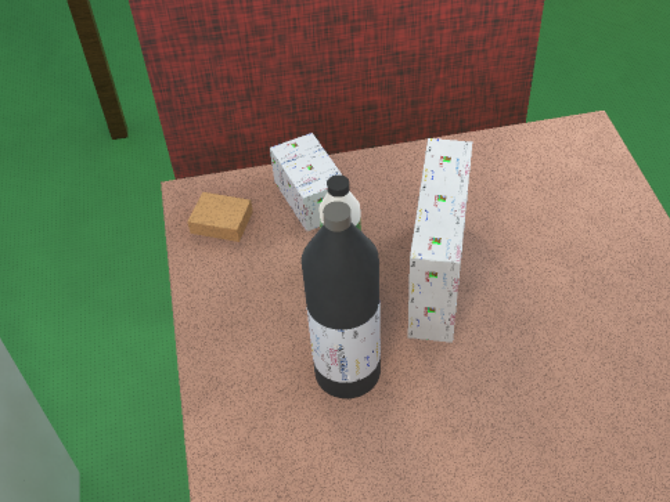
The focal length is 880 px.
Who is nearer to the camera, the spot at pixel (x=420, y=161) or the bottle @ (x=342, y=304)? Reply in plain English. It's the bottle @ (x=342, y=304).
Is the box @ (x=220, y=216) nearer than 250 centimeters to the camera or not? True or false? True
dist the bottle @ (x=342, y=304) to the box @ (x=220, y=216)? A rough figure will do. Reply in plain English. I'd say 40 centimeters.
